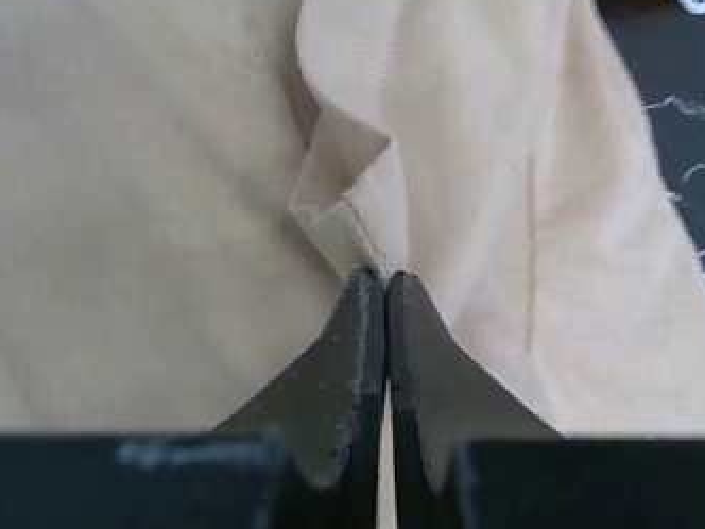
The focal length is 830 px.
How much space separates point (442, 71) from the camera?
0.206 m

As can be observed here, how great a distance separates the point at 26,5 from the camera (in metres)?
0.169

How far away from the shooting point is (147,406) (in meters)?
0.173

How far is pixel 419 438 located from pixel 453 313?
12.9 cm

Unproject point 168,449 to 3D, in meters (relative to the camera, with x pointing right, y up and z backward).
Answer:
(-0.008, -0.008, -0.036)

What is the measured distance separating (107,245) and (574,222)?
0.427 ft

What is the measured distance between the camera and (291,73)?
0.195m

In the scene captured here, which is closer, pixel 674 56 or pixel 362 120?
pixel 362 120

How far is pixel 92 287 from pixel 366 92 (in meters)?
0.077

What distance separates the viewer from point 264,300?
0.185 meters

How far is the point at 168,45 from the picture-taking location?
182mm

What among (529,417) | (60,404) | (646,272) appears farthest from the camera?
(646,272)

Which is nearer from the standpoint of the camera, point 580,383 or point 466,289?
point 466,289

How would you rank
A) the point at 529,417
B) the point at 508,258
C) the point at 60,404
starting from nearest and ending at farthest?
1. the point at 529,417
2. the point at 60,404
3. the point at 508,258

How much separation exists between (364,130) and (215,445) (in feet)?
0.521

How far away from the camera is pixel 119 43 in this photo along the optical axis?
0.177m

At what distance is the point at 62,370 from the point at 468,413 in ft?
0.344

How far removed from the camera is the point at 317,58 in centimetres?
19.2

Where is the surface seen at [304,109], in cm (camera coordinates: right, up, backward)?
(-1.1, 3.7, -19.5)

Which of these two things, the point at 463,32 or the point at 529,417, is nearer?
the point at 529,417

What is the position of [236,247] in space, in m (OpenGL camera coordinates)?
(-0.025, 0.004, -0.184)

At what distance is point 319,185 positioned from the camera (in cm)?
18.8

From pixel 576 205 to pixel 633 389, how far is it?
0.057 meters
